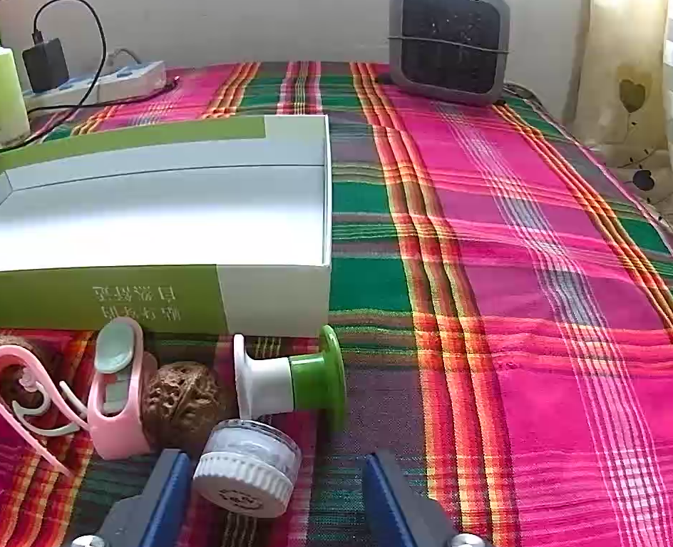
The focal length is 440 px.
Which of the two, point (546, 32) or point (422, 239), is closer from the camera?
point (422, 239)

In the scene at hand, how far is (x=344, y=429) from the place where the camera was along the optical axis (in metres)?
0.14

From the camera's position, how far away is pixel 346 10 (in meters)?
0.57

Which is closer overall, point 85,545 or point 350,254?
point 85,545

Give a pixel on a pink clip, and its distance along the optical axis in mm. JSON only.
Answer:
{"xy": [26, 401], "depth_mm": 116}

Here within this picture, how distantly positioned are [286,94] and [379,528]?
16.01 inches

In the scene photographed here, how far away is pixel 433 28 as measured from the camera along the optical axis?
0.38 m

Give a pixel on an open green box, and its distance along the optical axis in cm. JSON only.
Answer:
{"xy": [133, 301], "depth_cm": 15.2}

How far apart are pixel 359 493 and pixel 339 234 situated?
0.13m

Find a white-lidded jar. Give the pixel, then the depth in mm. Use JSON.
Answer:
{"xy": [247, 465], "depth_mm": 101}

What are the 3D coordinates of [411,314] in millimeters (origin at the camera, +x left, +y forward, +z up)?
(-31, 181, -16)

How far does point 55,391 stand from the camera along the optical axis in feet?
0.37

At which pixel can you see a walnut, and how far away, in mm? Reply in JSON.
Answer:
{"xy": [183, 397], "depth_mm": 118}

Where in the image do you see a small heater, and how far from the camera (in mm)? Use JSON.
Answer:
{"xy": [450, 41], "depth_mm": 380}

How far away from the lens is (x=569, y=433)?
5.48 inches

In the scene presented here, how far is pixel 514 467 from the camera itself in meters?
0.13

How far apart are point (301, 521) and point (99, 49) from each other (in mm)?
727

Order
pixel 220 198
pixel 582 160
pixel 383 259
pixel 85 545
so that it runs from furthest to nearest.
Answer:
pixel 582 160 → pixel 220 198 → pixel 383 259 → pixel 85 545

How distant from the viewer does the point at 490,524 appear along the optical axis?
11.4cm

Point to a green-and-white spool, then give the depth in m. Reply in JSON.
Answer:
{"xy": [290, 383], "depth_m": 0.125}

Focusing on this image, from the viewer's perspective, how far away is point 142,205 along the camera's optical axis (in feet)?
0.79

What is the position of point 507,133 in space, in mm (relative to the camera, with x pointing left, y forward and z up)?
(-160, 372, 134)

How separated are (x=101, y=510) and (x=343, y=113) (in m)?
0.34
